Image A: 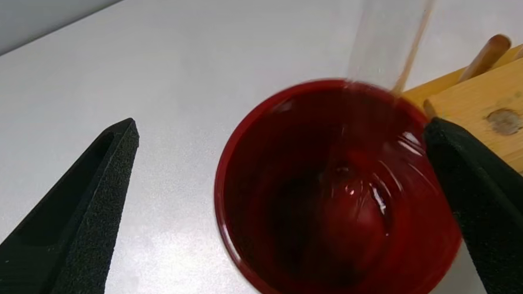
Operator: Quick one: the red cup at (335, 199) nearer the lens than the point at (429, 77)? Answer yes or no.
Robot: yes
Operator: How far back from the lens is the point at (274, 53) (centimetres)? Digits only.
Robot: 25.0
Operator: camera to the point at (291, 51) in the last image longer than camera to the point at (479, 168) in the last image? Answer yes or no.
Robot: yes
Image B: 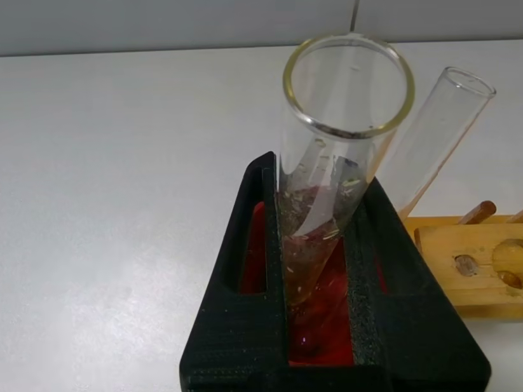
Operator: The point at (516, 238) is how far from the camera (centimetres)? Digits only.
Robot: 17.8
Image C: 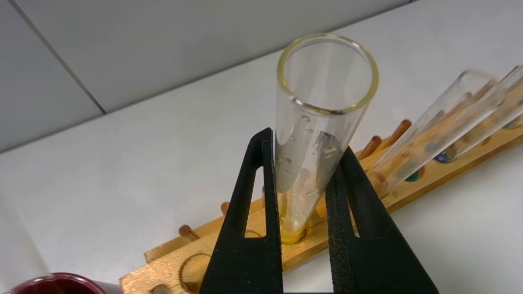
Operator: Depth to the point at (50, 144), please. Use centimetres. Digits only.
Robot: 32.0
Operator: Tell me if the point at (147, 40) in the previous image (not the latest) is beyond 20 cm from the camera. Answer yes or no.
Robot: yes
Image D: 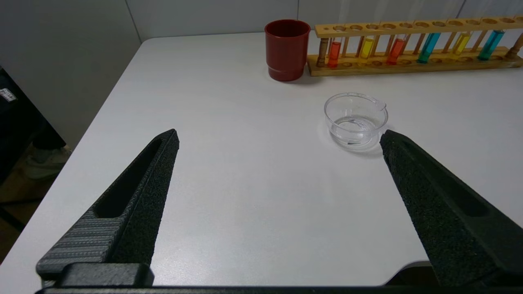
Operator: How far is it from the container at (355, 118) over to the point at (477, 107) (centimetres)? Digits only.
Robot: 20.3
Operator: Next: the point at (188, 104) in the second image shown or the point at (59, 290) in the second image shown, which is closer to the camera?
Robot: point at (59, 290) in the second image shown
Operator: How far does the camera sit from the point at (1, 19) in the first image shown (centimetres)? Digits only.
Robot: 26.7
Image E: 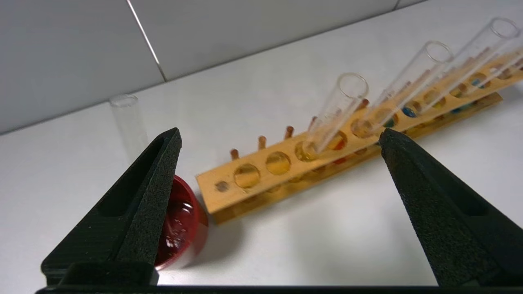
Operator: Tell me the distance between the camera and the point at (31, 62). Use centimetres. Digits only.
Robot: 28.2
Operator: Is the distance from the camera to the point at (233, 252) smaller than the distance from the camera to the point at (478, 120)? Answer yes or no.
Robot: yes
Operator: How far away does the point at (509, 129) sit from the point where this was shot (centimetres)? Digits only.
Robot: 35.5
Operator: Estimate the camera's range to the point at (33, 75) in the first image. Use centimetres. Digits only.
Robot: 28.1
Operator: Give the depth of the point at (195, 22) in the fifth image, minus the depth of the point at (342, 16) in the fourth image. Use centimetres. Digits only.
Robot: -32.2
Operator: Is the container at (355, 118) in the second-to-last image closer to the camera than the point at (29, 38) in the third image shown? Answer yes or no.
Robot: no
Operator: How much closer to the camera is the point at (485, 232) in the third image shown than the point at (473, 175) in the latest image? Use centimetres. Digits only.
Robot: 5.3
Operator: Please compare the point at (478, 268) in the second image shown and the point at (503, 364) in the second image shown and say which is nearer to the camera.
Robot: point at (478, 268) in the second image shown
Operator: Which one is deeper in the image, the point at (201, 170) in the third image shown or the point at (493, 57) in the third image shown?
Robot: point at (493, 57) in the third image shown
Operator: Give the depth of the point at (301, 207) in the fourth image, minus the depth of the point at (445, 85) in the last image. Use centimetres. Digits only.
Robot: 6.7
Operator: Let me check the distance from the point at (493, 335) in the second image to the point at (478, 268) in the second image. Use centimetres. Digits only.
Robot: 10.0
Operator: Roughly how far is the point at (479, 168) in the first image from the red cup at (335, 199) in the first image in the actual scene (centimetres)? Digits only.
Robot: 10.0
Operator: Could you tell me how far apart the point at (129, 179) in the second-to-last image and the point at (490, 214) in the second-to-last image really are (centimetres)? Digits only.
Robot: 11.1
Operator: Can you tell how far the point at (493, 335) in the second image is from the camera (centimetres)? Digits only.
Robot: 24.6
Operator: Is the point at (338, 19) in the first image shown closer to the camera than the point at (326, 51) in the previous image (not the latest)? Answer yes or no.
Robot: yes
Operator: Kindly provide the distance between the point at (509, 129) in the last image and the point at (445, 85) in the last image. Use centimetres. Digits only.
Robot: 19.6
